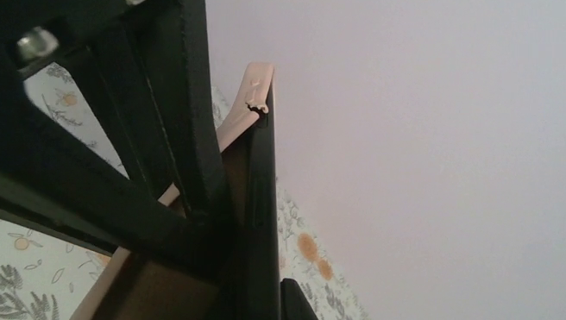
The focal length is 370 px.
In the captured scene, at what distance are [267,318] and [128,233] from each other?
1.21 inches

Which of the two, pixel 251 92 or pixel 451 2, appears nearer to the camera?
pixel 251 92

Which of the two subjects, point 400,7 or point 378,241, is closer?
point 400,7

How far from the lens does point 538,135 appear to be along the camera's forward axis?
387mm

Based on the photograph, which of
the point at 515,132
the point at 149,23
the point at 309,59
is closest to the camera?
the point at 149,23

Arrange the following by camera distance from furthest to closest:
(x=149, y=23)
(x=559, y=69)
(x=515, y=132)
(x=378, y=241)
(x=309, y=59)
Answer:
(x=378, y=241), (x=309, y=59), (x=515, y=132), (x=559, y=69), (x=149, y=23)

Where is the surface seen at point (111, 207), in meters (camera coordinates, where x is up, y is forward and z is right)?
(-0.008, 0.062, -0.030)

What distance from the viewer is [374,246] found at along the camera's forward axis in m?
0.504

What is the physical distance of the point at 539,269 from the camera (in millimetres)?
423

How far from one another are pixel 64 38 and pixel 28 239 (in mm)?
273

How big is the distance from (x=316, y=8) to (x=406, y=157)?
8.15 inches

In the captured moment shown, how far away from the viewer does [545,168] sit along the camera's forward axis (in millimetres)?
393

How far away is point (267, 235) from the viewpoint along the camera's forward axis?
8.5cm

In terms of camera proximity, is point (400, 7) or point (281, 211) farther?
point (281, 211)

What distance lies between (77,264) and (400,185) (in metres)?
0.362

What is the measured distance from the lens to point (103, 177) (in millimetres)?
60

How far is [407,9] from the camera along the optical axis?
1.328ft

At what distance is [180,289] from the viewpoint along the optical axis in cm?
8.8

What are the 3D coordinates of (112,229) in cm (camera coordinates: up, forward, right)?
(-1.3, 6.4, -3.1)

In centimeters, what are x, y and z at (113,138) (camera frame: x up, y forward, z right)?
(0.6, 9.7, -4.6)

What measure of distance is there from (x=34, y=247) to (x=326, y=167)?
34.7 centimetres

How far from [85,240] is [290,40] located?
0.430m

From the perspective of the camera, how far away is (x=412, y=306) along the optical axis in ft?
1.658
